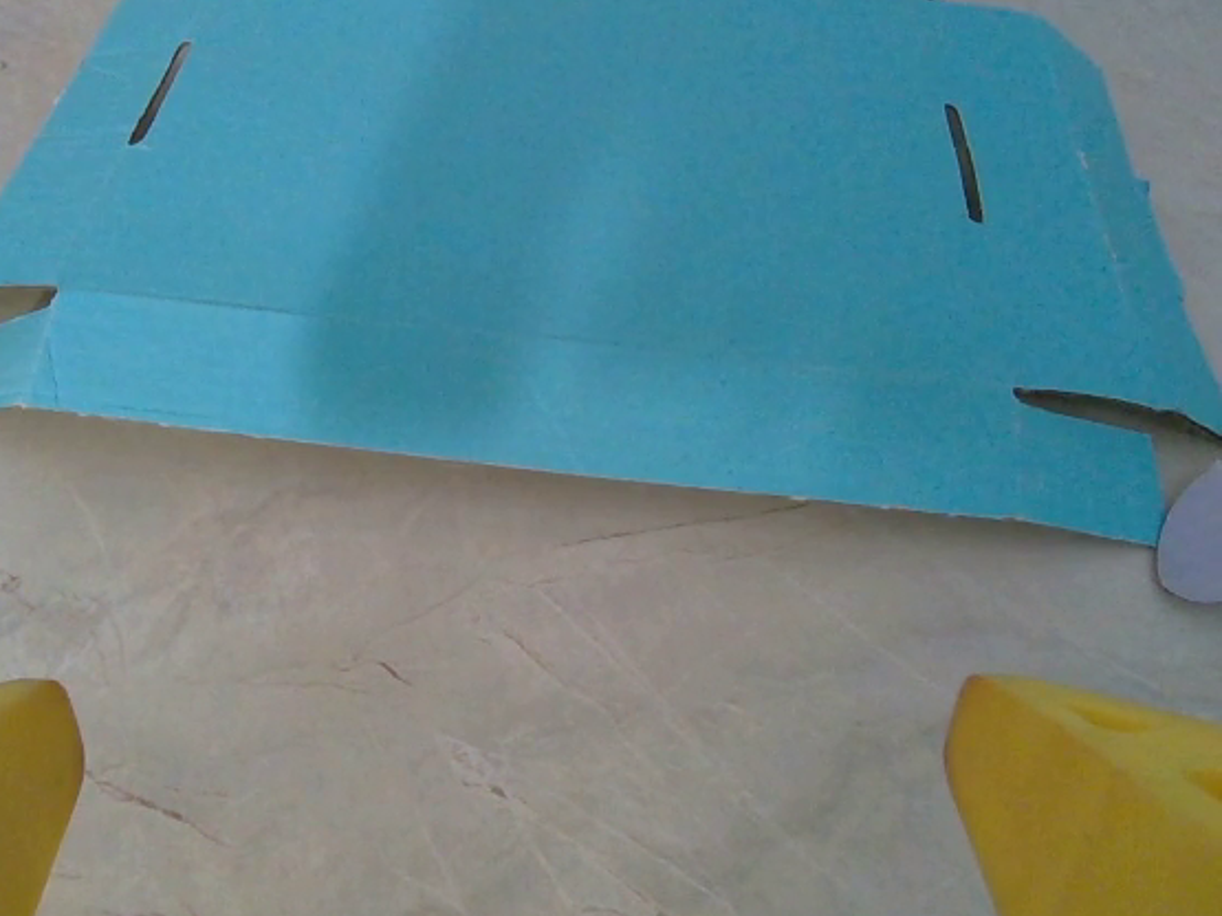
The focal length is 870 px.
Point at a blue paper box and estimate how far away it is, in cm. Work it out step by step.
Pixel: (562, 201)
Edges: (59, 104), (1157, 225)
Span in the image = sqrt((1157 - 59)^2 + (225 - 104)^2) = 1105 px
Real span ≈ 27.0 cm
Distance from the camera = focal length * real span / span in the image = 870 * 27.0 / 1105 = 21.3 cm
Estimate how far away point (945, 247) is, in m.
0.187
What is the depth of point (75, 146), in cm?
20.6
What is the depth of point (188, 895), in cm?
13.1
